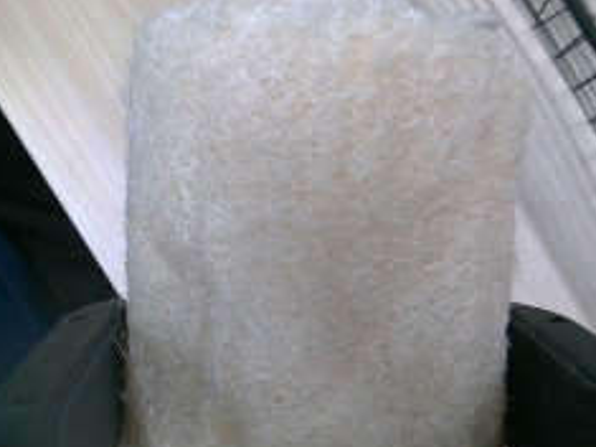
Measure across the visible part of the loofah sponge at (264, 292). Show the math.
Physical size ≈ 5.3 cm
Edge pixels: (131, 290), (509, 298)
Apparent size = sqrt((509 - 131)^2 + (298 - 290)^2) = 378 px
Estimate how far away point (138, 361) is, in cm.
8.2
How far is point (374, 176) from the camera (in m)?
0.065
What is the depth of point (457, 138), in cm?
6.6
